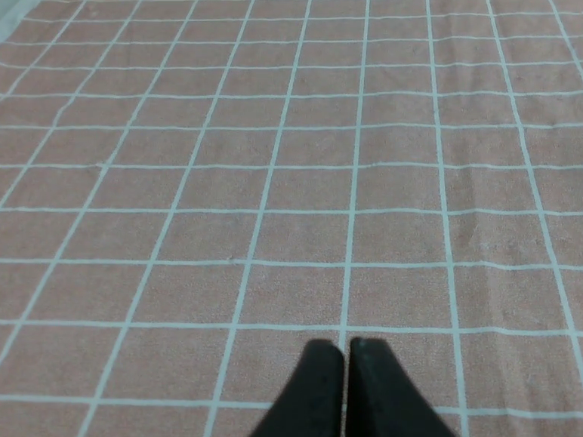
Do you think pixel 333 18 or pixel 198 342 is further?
pixel 333 18

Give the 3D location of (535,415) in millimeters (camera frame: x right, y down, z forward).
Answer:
(88, 71, 242)

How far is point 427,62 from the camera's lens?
17.66 inches

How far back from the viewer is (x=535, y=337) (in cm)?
26.8

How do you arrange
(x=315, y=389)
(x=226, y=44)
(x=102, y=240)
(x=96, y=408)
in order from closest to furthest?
(x=315, y=389) → (x=96, y=408) → (x=102, y=240) → (x=226, y=44)

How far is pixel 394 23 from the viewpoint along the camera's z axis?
494mm

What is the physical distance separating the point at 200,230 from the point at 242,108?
0.114 meters

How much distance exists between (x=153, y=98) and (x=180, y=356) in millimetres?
211

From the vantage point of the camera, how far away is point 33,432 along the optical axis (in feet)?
0.845

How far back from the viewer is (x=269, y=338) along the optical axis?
0.281 meters

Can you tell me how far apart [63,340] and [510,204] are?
214mm

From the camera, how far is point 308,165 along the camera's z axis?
0.371 meters

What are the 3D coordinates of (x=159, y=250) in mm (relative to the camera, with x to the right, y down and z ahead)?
(-62, 15, 328)

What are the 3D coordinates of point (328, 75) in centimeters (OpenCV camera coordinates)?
(2.4, -9.4, 44.4)

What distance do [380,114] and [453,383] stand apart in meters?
0.194

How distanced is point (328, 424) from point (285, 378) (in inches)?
7.21

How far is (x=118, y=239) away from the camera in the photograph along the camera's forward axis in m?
0.336

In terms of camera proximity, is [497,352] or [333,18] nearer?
[497,352]

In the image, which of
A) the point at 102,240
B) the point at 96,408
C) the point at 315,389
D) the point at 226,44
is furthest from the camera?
the point at 226,44

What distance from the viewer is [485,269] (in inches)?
11.77

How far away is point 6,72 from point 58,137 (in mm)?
99

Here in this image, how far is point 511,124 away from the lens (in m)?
0.385

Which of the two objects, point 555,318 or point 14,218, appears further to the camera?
point 14,218
